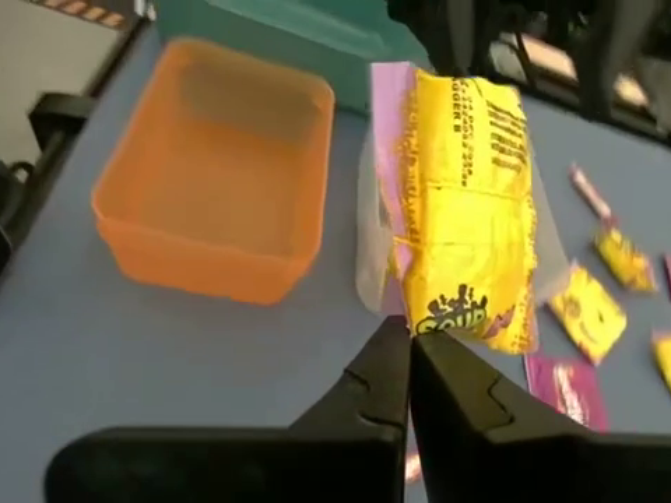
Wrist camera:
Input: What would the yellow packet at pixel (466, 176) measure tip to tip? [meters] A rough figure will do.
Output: approximately 0.06 meters
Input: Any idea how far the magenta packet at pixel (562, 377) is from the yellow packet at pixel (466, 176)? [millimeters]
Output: approximately 315 millimeters
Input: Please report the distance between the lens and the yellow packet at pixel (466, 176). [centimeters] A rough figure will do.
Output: approximately 11 centimeters
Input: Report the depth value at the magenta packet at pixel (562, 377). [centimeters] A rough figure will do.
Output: approximately 37 centimeters
